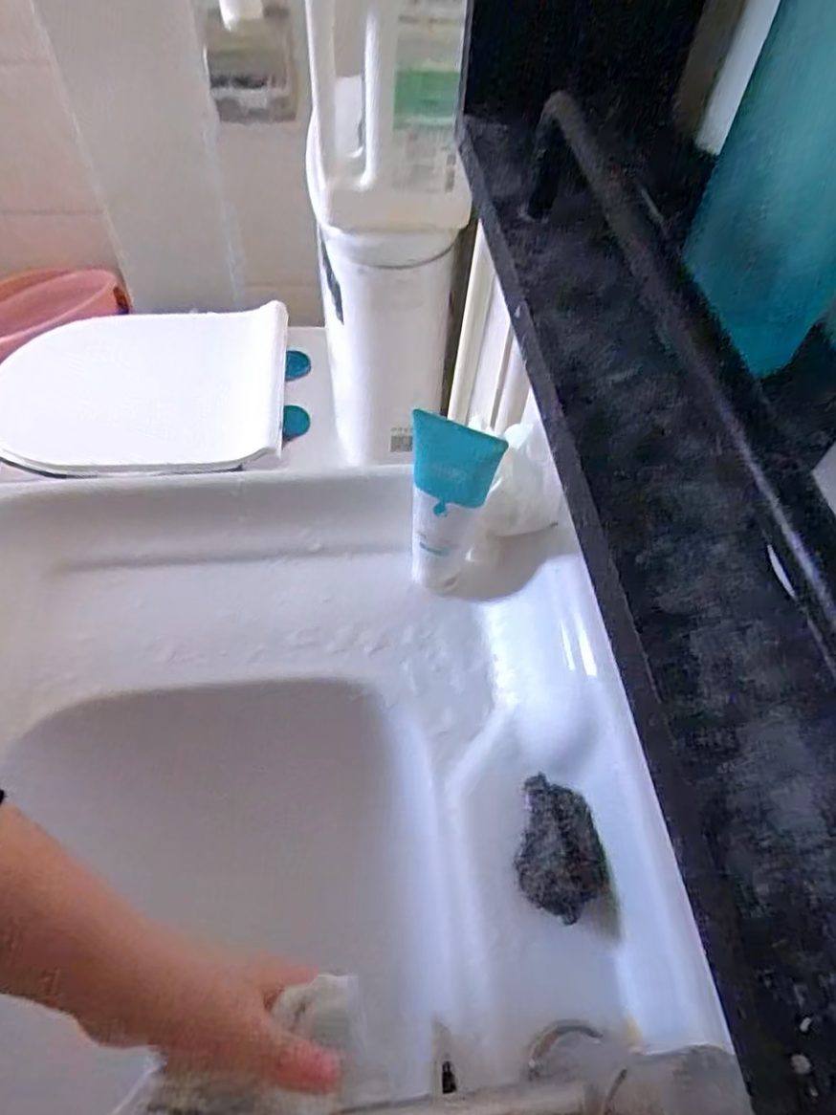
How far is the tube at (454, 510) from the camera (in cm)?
44.9
